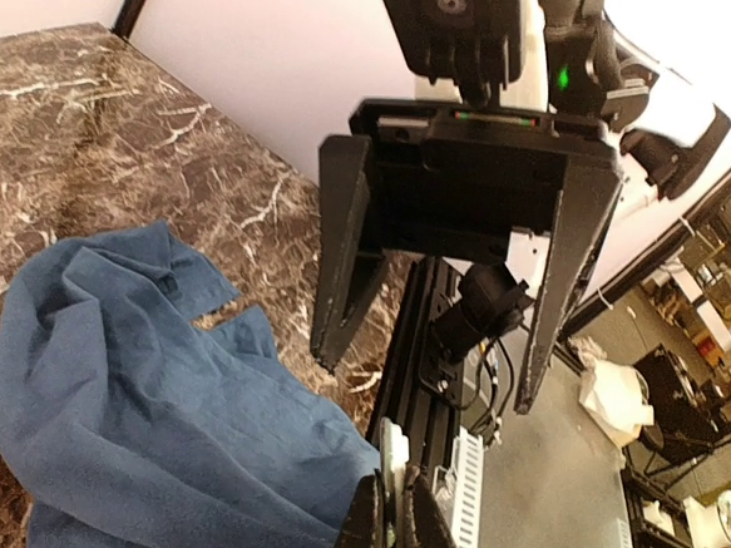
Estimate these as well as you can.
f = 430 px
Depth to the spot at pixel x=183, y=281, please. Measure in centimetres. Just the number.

37.3

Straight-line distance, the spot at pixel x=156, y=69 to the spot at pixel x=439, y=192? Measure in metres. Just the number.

0.629

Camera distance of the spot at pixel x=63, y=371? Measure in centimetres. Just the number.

21.7

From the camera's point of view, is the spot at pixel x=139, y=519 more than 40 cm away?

Nope

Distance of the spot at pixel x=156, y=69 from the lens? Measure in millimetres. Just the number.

587

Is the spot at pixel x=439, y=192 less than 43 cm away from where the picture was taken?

Yep

